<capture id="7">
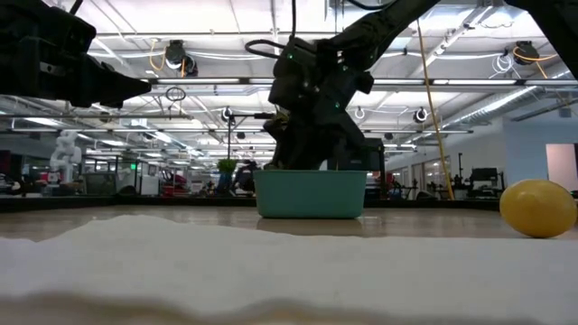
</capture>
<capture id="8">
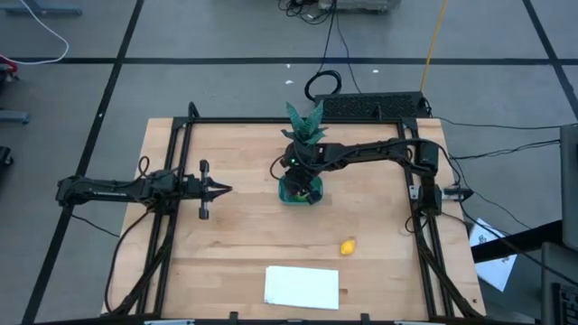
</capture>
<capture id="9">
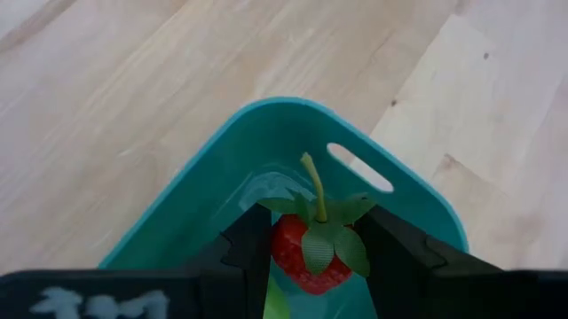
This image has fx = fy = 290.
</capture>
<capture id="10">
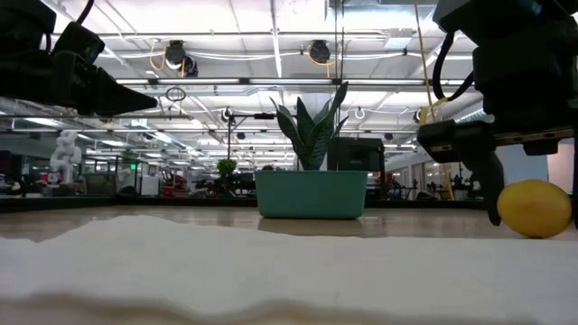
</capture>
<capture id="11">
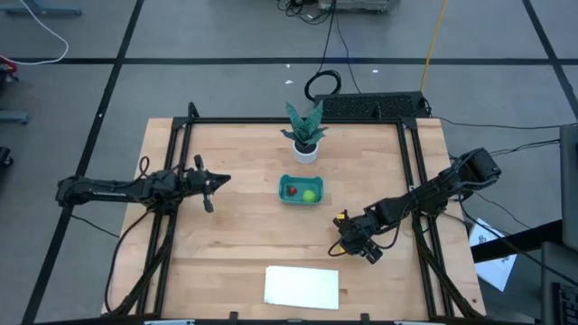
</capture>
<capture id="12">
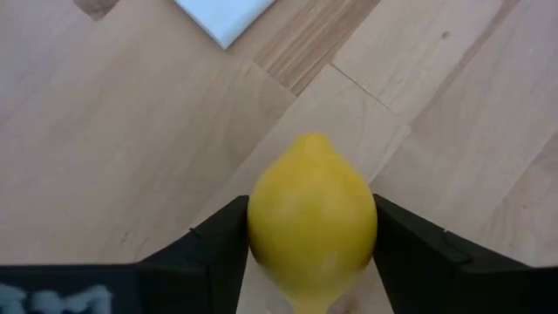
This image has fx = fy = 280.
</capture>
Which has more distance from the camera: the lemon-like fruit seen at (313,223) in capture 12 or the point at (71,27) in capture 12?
the point at (71,27) in capture 12
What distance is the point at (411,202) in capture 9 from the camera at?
11.3 cm
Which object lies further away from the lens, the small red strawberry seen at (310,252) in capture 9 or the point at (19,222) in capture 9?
the point at (19,222) in capture 9
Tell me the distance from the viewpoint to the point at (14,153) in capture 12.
12.4 cm
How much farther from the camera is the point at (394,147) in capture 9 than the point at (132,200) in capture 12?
5.5 cm
